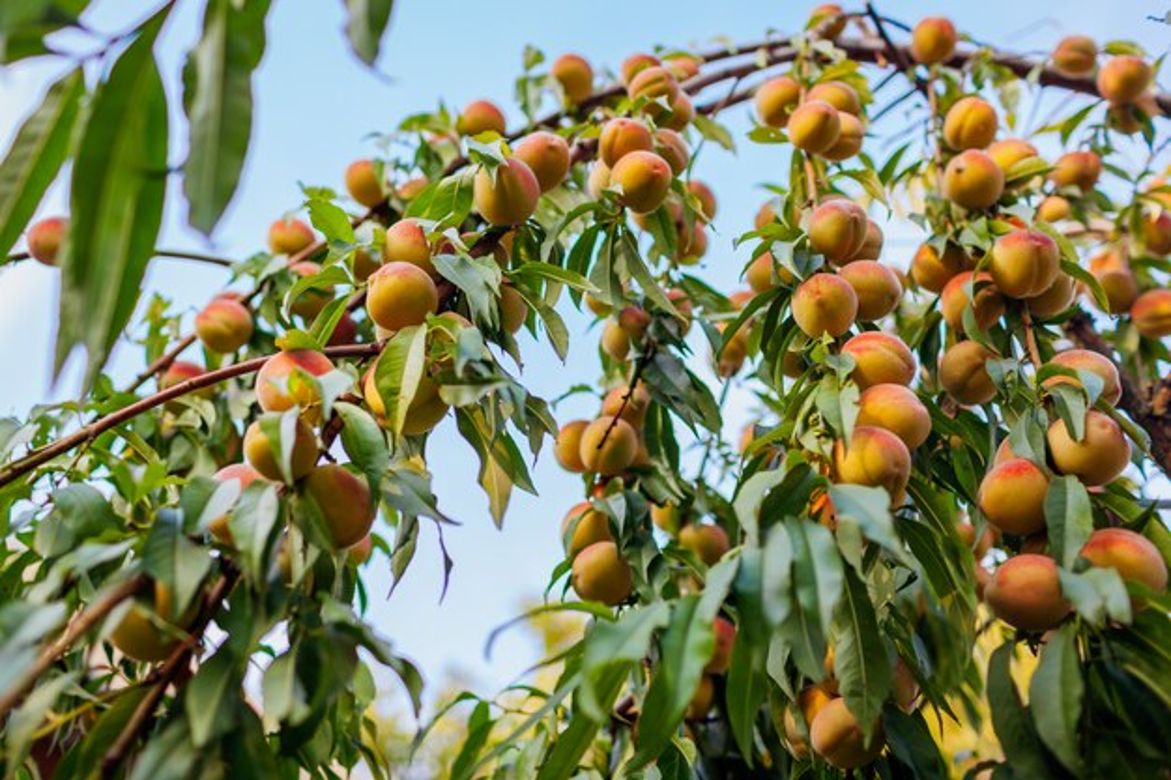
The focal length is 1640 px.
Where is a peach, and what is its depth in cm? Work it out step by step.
Position in the image: (1089, 449)
Edges: (1050, 446), (1128, 453)
Size in the image = √((1128 - 1050)² + (453 - 446)²) = 78 px
True size ≈ 5.7 cm
Distance = focal length × true size / size in the image = 1640 × 5.7 / 78 = 119.8 cm
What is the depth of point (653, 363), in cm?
149.3
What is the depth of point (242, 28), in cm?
88.6
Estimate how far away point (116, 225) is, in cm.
87.5
